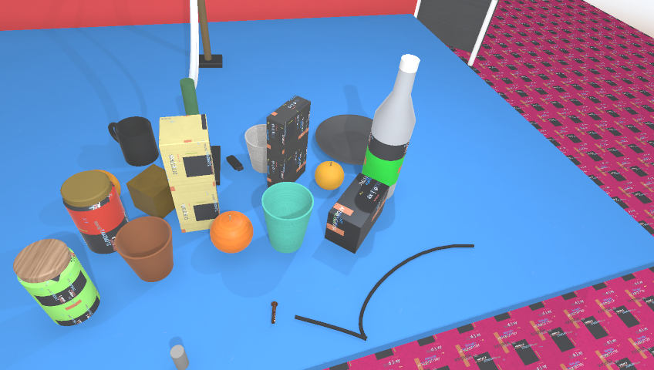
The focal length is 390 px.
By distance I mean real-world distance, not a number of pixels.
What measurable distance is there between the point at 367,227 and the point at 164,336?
1.229 ft

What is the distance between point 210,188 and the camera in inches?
26.04

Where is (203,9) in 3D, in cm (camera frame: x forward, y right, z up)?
(102.9, -32.1, 45.8)

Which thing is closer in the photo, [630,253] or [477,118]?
[630,253]

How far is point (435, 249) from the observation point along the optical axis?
29.33 inches

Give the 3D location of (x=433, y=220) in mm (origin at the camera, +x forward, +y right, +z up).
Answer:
(802, 216, -73)

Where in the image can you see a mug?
(135, 146)

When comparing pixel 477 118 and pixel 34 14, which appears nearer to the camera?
pixel 477 118

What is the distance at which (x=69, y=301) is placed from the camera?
1.787ft

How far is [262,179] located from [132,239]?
0.286 metres

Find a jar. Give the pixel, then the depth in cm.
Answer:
(57, 281), 51.1 cm

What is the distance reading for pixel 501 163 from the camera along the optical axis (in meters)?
0.952

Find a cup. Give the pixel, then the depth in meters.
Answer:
[145,243], 0.662 meters

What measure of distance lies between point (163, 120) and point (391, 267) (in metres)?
0.459

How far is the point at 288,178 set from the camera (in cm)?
80.4

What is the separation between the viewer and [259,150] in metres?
0.793

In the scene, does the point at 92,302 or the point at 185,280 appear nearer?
the point at 92,302

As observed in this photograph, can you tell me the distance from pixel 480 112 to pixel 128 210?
91.8cm

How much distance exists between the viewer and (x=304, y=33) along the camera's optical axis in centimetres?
134.2

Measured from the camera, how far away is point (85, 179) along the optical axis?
0.609 m
